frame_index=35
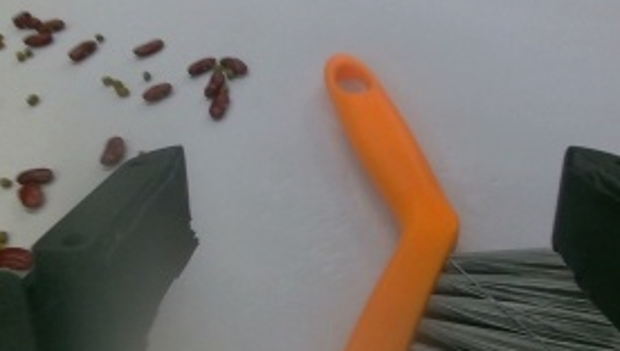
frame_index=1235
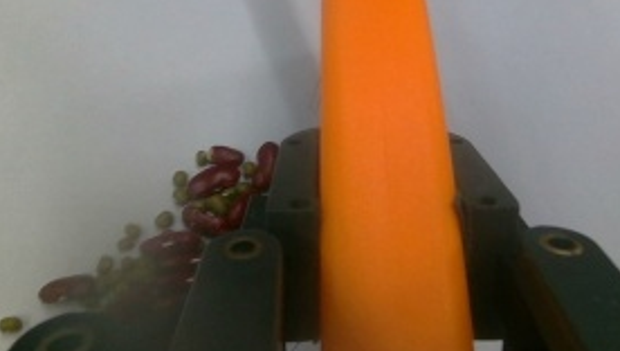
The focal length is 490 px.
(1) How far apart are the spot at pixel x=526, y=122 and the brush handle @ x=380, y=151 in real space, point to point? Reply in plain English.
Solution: The 3D distance between the spot at pixel x=526, y=122 and the brush handle @ x=380, y=151 comes to 11 cm.
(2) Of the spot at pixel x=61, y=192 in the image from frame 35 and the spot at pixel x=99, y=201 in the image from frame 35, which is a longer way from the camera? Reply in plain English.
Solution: Between the spot at pixel x=99, y=201 in the image from frame 35 and the spot at pixel x=61, y=192 in the image from frame 35, the one that lies farther from the camera is the spot at pixel x=61, y=192 in the image from frame 35.
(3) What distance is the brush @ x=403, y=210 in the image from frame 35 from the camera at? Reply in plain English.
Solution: The estimated depth of the brush @ x=403, y=210 in the image from frame 35 from the camera is 18 cm.
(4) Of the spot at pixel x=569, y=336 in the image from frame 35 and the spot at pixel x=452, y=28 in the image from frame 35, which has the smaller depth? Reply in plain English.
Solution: Of the spot at pixel x=569, y=336 in the image from frame 35 and the spot at pixel x=452, y=28 in the image from frame 35, nearest the camera position is the spot at pixel x=569, y=336 in the image from frame 35.
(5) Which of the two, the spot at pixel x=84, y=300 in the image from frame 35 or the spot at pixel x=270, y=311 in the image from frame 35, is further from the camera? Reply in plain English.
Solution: Of the spot at pixel x=84, y=300 in the image from frame 35 and the spot at pixel x=270, y=311 in the image from frame 35, the one with the larger depth is the spot at pixel x=270, y=311 in the image from frame 35.
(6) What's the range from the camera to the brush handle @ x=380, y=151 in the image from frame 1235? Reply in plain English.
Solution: The depth of the brush handle @ x=380, y=151 in the image from frame 1235 is 8 cm.
